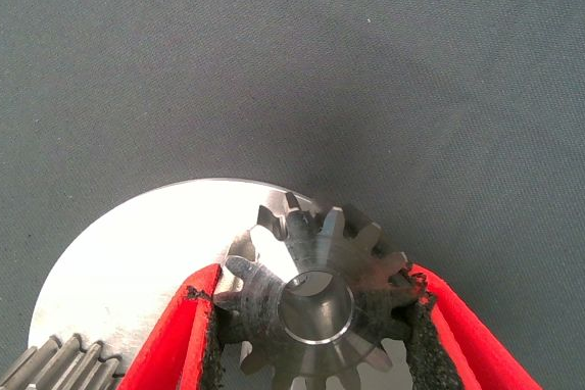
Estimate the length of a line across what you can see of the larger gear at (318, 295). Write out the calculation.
Real size ≈ 3.8 cm
Opposite edges: (290, 386), (344, 211)
Size in pixels = √((344 - 290)² + (386 - 211)²) = 183 px
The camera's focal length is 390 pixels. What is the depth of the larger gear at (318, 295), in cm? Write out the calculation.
Distance = focal length · real size / size in pixels = 390 · 3.8 / 183 = 8.1 cm
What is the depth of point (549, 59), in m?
0.133
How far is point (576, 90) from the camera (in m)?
0.134
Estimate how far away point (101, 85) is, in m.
0.127
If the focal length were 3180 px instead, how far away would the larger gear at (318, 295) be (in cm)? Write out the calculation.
Distance = focal length · real size / size in pixels = 3180 · 3.8 / 183 = 66.0 cm
